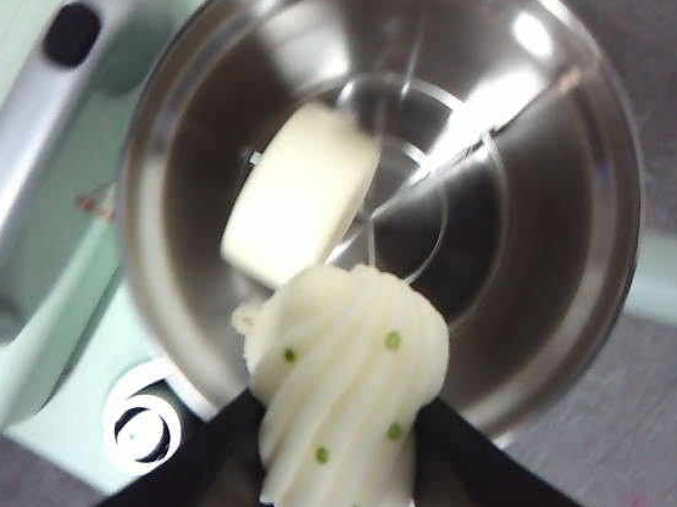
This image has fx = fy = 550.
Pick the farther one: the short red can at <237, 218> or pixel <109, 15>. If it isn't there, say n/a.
n/a
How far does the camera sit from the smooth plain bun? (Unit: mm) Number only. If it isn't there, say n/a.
178
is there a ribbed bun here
yep
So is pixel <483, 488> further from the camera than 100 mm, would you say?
nope
